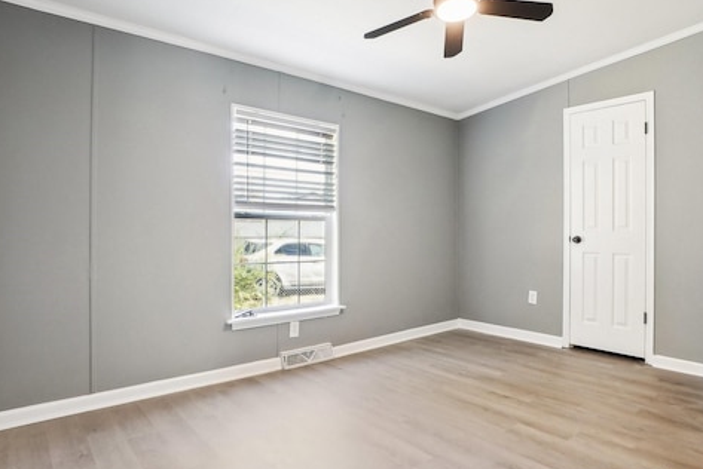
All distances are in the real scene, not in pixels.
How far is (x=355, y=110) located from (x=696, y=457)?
354 centimetres

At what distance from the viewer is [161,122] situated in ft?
10.3

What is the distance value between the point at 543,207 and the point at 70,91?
3986 mm

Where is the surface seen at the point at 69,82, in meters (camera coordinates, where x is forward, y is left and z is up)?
(2.81, 1.74, 0.96)

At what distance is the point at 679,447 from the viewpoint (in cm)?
219

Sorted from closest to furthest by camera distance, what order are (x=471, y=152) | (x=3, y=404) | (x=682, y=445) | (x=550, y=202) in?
(x=682, y=445), (x=3, y=404), (x=550, y=202), (x=471, y=152)

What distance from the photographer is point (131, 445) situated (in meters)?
2.46

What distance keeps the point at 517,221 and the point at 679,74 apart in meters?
1.89

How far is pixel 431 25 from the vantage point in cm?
298

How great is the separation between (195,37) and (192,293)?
185 centimetres

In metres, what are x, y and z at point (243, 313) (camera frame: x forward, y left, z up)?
(3.59, 0.85, -0.62)

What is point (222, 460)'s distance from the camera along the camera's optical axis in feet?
7.47

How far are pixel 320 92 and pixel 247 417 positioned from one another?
2678 millimetres

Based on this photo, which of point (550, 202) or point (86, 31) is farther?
point (550, 202)

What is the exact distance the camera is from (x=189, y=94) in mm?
3243

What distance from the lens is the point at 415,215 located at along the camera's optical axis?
468cm

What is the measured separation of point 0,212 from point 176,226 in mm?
940

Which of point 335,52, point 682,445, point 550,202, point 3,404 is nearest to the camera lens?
point 682,445

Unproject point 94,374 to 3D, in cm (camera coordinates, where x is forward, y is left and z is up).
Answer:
(293, 160, -87)

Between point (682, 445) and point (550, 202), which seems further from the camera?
point (550, 202)

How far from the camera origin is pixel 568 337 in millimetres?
4037

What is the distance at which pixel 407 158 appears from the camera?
460 centimetres

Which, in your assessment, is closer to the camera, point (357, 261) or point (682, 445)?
point (682, 445)
